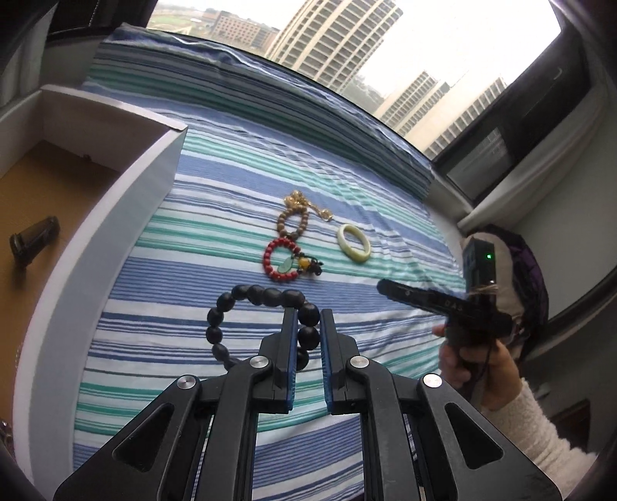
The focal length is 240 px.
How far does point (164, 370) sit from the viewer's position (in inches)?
6.84

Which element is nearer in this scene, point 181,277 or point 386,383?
point 386,383

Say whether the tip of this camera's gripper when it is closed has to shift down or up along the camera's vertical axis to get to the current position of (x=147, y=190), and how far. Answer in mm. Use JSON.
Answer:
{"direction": "up", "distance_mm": 100}

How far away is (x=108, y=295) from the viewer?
0.570 ft

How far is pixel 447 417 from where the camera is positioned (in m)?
0.047

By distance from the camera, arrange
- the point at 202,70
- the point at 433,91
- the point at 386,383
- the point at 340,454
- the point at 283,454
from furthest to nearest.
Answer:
the point at 433,91
the point at 202,70
the point at 340,454
the point at 283,454
the point at 386,383

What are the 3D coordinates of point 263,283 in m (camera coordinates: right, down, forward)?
(-0.052, 0.034, 0.291)

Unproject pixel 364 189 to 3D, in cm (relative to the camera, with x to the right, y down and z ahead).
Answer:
(15.8, -17.8, 61.1)

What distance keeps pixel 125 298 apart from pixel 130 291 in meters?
0.010

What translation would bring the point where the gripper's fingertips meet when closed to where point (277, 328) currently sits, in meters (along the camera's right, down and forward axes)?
(-0.033, 0.050, 0.135)

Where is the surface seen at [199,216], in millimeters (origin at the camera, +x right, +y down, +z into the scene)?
(-140, -51, 288)

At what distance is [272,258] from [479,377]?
310mm

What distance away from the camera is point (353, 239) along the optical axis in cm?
45.0

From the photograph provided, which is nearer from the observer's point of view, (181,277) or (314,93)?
(181,277)

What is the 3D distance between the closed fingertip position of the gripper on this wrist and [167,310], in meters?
0.160

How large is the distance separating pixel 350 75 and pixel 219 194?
2.077 feet

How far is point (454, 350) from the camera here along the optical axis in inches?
8.54

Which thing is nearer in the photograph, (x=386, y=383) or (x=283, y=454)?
(x=386, y=383)

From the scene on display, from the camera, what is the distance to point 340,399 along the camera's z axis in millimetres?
64

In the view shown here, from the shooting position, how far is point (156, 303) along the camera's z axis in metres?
0.203

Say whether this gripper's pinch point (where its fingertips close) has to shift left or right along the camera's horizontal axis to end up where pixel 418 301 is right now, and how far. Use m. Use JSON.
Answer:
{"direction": "right", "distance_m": 0.115}

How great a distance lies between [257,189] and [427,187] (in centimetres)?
76.2

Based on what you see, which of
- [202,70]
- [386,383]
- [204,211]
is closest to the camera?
[386,383]

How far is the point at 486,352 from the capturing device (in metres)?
0.186

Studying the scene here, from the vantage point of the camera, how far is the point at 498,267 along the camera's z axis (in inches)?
28.79

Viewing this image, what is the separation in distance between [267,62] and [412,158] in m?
0.575

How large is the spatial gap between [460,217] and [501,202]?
26.9 cm
